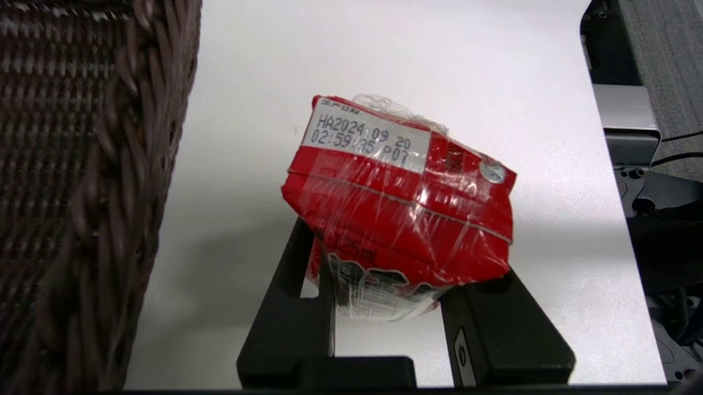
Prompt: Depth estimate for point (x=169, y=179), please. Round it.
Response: about 0.19 metres

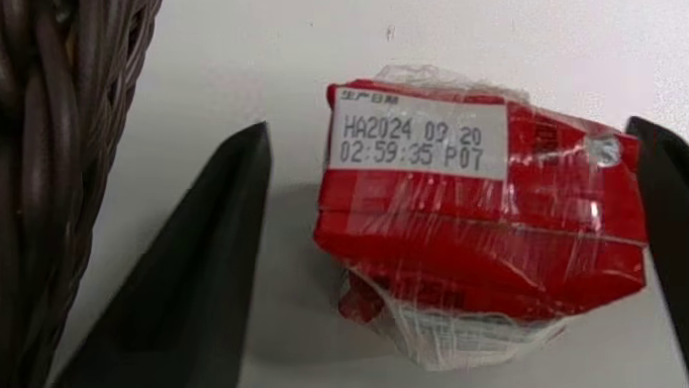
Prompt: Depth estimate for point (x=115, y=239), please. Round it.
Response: about 0.18 metres

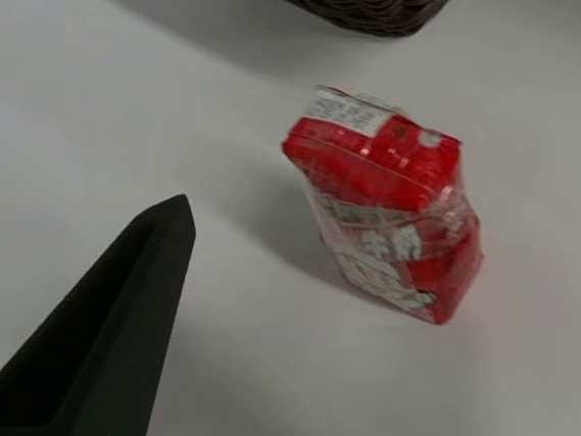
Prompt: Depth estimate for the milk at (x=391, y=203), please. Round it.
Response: about 0.18 metres

